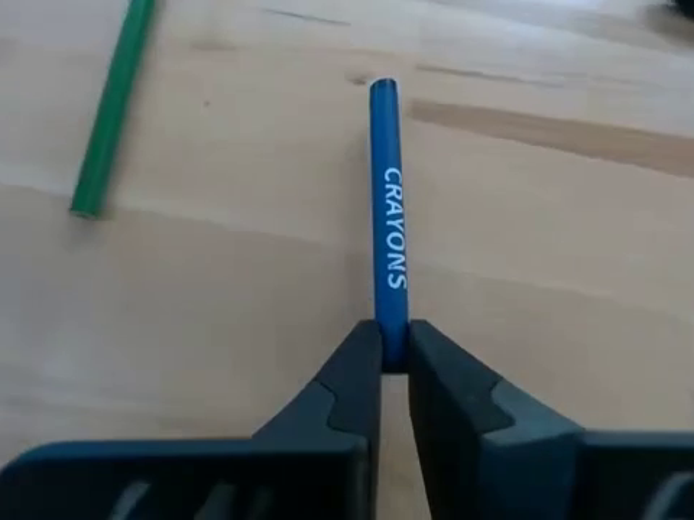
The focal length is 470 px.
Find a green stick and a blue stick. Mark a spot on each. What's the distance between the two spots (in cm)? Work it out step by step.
Green stick: pixel (88, 197), depth ≈ 12.4 cm
Blue stick: pixel (391, 254), depth ≈ 10.7 cm
Offset in the image plane ≈ 8.1 cm
Depth offset = 12.4 − 10.7 = 1.7 cm
Total distance = √(offset in the image plane² + depth offset²) = √(8.1² + 1.7²) = 8.3 cm
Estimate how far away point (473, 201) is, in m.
0.14
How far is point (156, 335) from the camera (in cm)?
12.1
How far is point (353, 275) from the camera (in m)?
0.13
